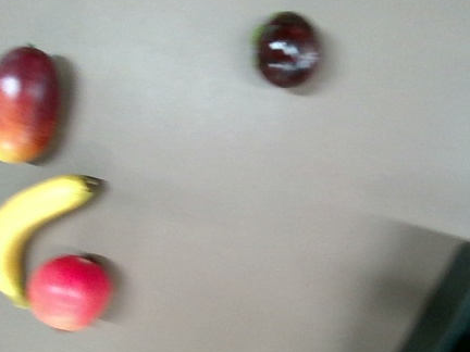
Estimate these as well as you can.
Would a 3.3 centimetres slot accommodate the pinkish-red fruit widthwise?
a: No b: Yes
a: No
